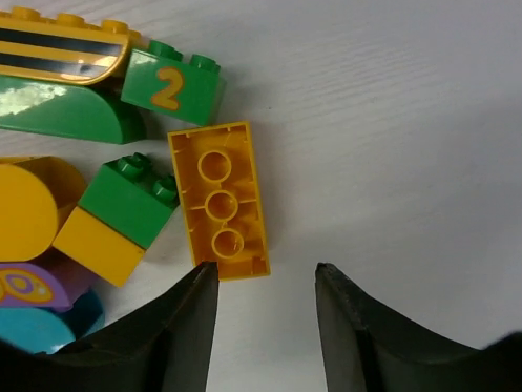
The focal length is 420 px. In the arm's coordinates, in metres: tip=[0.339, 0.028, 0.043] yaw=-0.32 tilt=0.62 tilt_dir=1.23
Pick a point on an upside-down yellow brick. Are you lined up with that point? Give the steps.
Upside-down yellow brick: at (220, 200)
Where the gripper would land if lowered vertically: (265, 251)
Error right in the picture: about -0.019 m
Error up in the picture: about 0.021 m
Picture right, in the arm's axes = (cos(yaw), sin(yaw)) = (cos(-0.32), sin(-0.32)) = (0.949, -0.315)
Picture up, in the arm's axes = (-sin(yaw), cos(yaw)) = (0.315, 0.949)
Move = error right * picture right + error up * picture up = -0.019 * (0.949, -0.315) + 0.021 * (0.315, 0.949) = (-0.011, 0.026) m
Goal = tip + move = (0.339, 0.028) + (-0.011, 0.026) = (0.328, 0.054) m
Distance to move = sqrt((-0.011)^2 + 0.026^2) = 0.028 m
Lined up (within 0.02 m)? 0.028 >= 0.02, so no
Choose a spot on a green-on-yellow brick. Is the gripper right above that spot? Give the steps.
Green-on-yellow brick: at (123, 220)
Where the gripper would land if lowered vertically: (265, 251)
Error right in the picture: about -0.054 m
Error up in the picture: about 0.017 m
Picture right, in the arm's axes = (cos(yaw), sin(yaw)) = (cos(-0.32), sin(-0.32)) = (0.949, -0.315)
Picture up, in the arm's axes = (-sin(yaw), cos(yaw)) = (0.315, 0.949)
Move = error right * picture right + error up * picture up = -0.054 * (0.949, -0.315) + 0.017 * (0.315, 0.949) = (-0.046, 0.033) m
Goal = tip + move = (0.339, 0.028) + (-0.046, 0.033) = (0.293, 0.061) m
Distance to move = sqrt((-0.046)^2 + 0.033^2) = 0.057 m
Lined up (within 0.02 m)? 0.057 >= 0.02, so no
